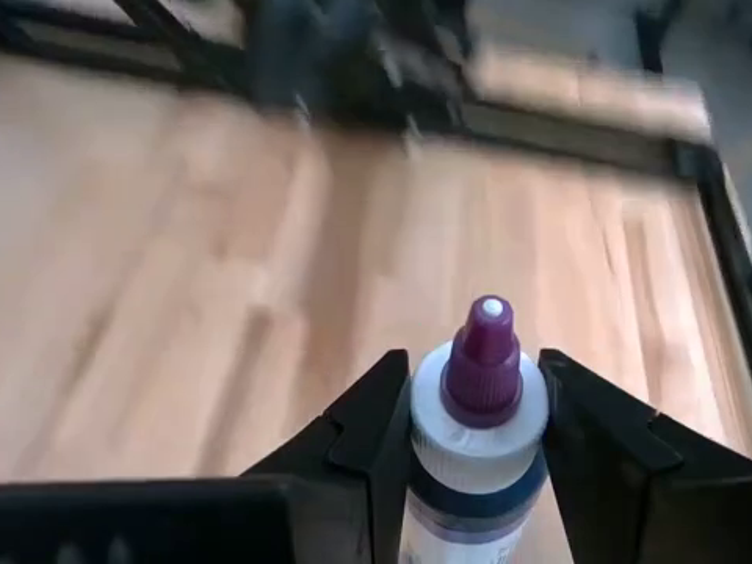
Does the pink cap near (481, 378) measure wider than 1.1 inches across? No
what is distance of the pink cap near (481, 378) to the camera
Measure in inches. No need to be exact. 3 inches
